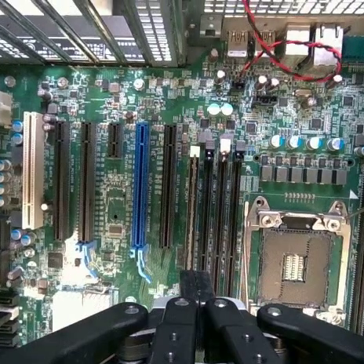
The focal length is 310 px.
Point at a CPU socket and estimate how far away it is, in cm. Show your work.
Location: (296, 262)
Edges: (261, 264), (327, 270)
Size in the image = √((327 - 261)² + (270 - 264)²) = 66 px
Physical size ≈ 4.8 cm
Distance = focal length · physical size / size in the image = 310 · 4.8 / 66 = 22.5 cm
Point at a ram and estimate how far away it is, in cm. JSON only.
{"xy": [193, 212], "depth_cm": 22.8}
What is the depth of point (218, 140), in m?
0.224
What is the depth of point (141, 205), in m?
0.224
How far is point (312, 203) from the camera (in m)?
0.223
